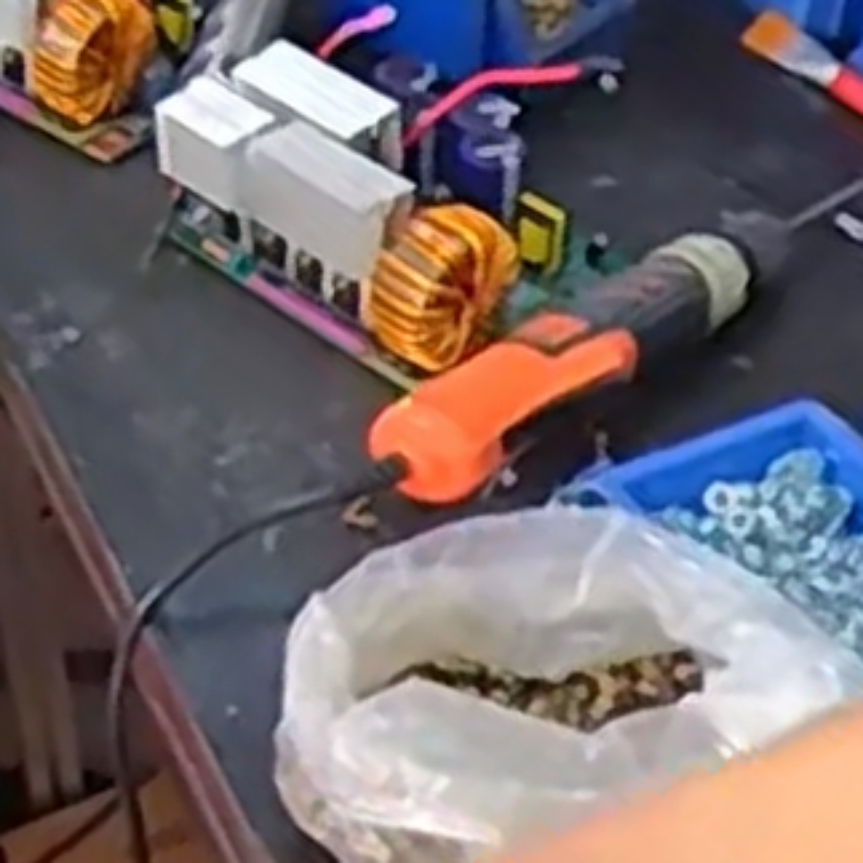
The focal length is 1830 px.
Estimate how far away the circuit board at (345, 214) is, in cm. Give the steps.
Opposite edges: (151, 255), (596, 67)
Real size ≈ 21.7 cm
Size in pixels = √((596 − 151)² + (255 − 67)²) = 483 px
Distance from the camera = focal length × real size ÷ size in pixels = 1830 × 21.7 ÷ 483 = 82.2 cm
